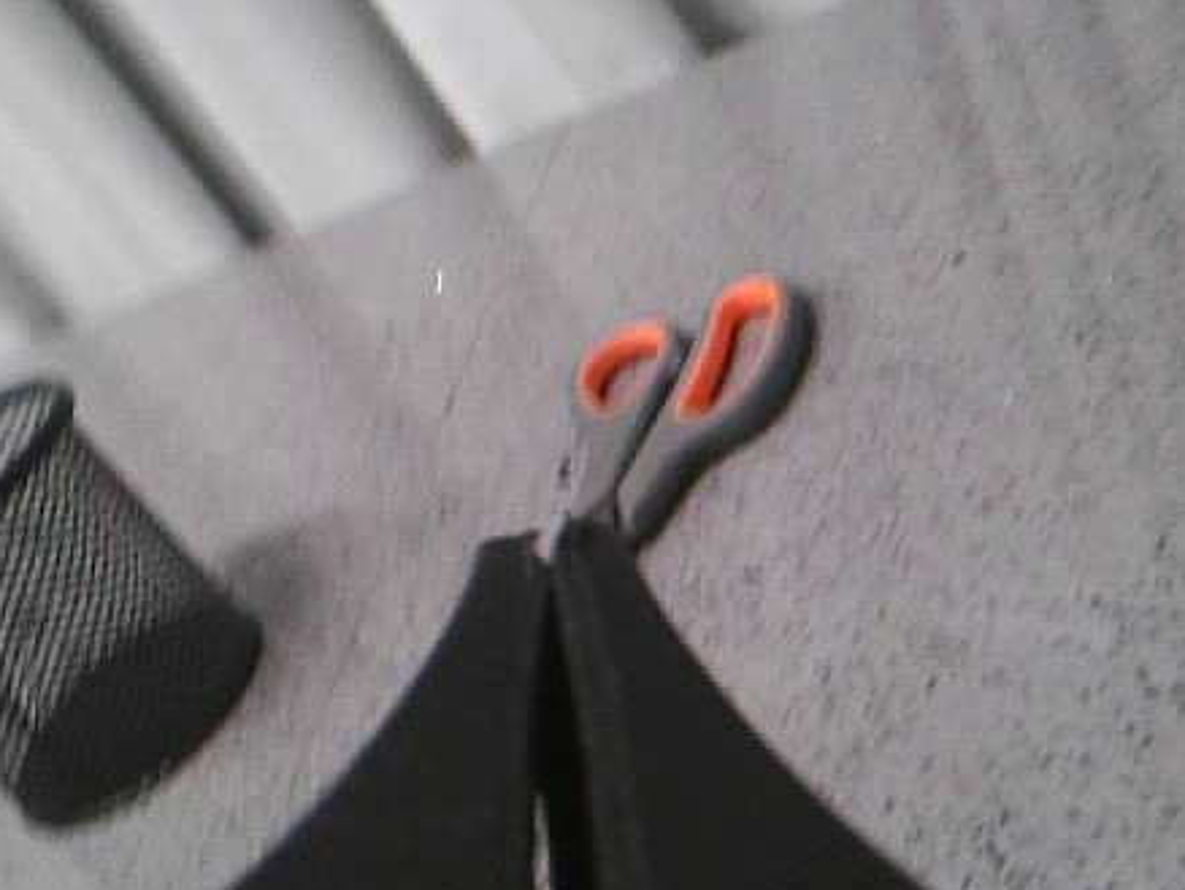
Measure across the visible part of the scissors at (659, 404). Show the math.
Physical span ≈ 8.5 cm
Opposite edges: (580, 482), (783, 284)
Span in the image = sqrt((783 - 580)^2 + (482 - 284)^2) = 284 px
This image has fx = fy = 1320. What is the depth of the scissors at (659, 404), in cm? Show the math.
Distance = focal length * physical span / span in the image = 1320 * 8.5 / 284 = 39.5 cm
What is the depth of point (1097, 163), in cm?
37.4
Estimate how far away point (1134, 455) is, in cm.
27.6
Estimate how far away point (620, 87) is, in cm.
65.3
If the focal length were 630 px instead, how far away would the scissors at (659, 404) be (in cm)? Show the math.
Distance = focal length * physical span / span in the image = 630 * 8.5 / 284 = 18.9 cm
